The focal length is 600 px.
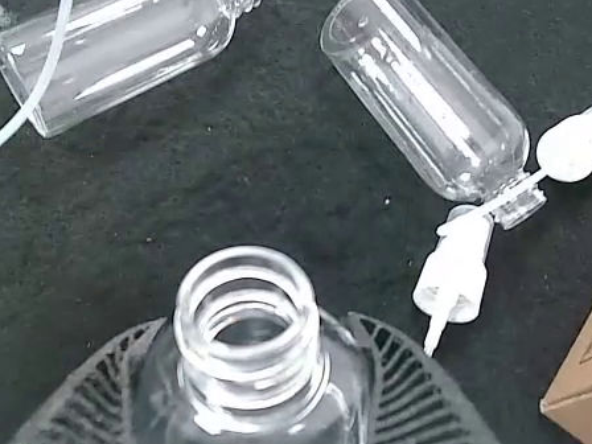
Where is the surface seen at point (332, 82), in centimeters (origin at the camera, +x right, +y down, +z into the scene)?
(1.5, -5.9, 25.9)

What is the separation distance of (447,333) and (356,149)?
0.081 m

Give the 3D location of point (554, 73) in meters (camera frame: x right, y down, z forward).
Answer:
(0.114, -0.066, 0.275)

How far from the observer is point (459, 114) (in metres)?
0.226

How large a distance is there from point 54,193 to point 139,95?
0.175 ft

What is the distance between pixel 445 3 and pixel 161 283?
0.602 ft

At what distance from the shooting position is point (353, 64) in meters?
0.239

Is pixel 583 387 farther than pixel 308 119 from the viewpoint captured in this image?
No

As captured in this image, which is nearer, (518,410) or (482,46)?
(518,410)

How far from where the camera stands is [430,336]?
0.699ft

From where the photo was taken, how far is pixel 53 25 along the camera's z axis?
213mm

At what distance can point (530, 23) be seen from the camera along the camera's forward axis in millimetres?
285

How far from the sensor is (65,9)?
0.217 meters

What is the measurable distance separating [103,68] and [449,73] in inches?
5.07

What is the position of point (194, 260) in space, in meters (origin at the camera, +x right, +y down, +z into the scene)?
(-0.038, 0.014, 0.221)

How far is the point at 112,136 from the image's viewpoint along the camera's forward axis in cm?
23.7

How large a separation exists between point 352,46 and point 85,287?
137 millimetres

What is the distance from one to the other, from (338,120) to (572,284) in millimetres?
111

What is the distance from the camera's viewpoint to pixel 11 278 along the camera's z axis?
0.210m

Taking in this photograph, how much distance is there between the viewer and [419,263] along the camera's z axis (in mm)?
230
